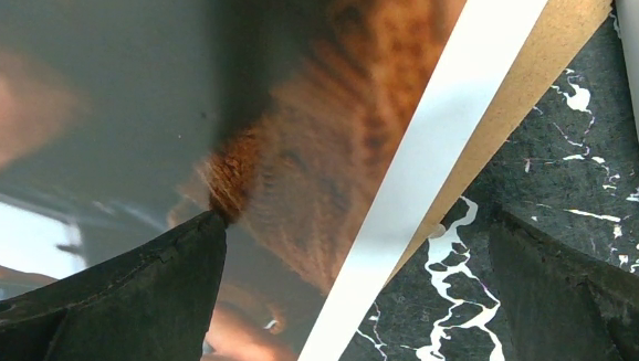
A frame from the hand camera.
farther from camera (point (464,190) vs point (547,272)):
point (464,190)
farther from camera (point (597,34) vs point (297,219)):
point (297,219)
point (275,14) observed depth:
108mm
